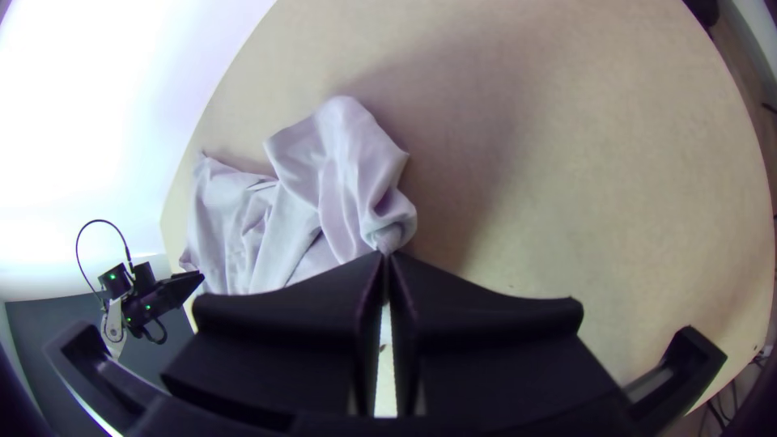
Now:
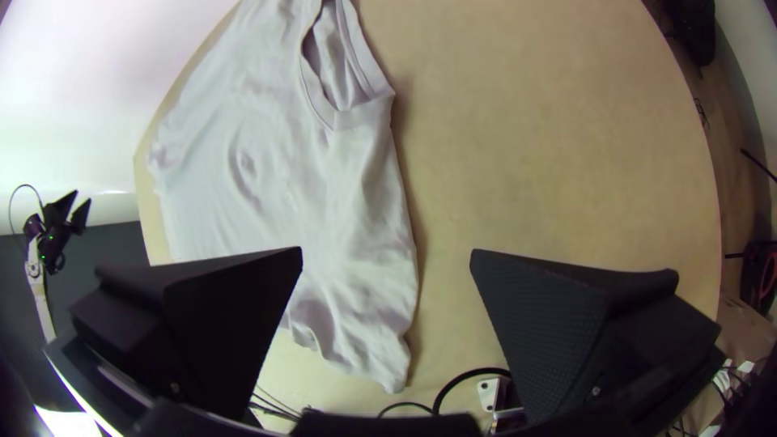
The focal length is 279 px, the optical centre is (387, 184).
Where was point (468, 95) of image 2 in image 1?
[513, 142]
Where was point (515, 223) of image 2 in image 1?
[581, 280]
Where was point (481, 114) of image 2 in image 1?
[533, 163]
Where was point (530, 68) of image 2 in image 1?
[579, 96]
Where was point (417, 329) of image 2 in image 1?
hidden
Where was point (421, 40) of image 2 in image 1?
[446, 80]
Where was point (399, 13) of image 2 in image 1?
[413, 50]
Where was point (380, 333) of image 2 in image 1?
hidden
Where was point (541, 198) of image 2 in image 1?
[606, 249]
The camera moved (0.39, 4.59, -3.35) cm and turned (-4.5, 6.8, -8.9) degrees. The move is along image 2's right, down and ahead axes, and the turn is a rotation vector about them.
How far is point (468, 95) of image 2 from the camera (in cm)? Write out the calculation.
Match in image 1: (513, 142)
Lens distortion: too large to triangulate
Depth by eye ≈ 23.1 cm
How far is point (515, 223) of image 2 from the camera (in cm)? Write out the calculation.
Match in image 1: (581, 280)
Lens distortion: too large to triangulate
Depth by eye ≈ 21.8 cm
